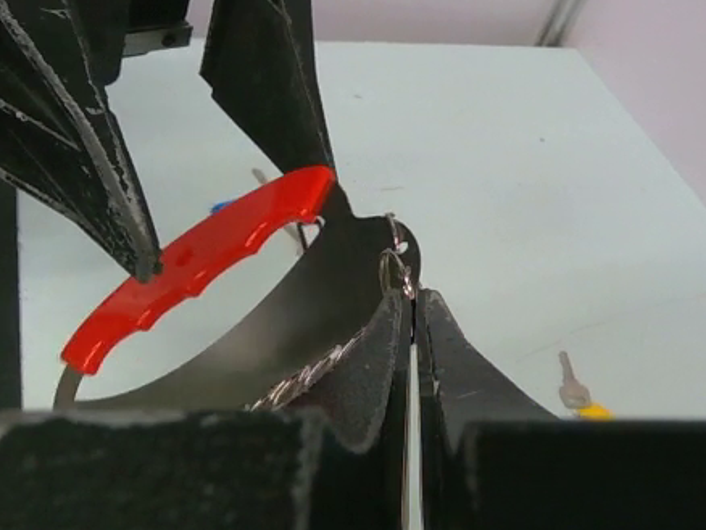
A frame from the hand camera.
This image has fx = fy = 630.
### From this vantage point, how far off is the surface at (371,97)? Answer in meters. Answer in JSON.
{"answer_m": 0.688}

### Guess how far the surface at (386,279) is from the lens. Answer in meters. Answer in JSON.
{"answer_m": 0.161}

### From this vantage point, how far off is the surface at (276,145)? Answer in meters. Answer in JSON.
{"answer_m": 0.223}

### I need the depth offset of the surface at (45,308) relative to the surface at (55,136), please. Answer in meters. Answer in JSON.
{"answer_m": 0.295}

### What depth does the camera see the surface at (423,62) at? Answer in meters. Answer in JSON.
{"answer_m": 0.752}

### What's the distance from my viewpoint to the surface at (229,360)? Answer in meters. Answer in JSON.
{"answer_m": 0.184}

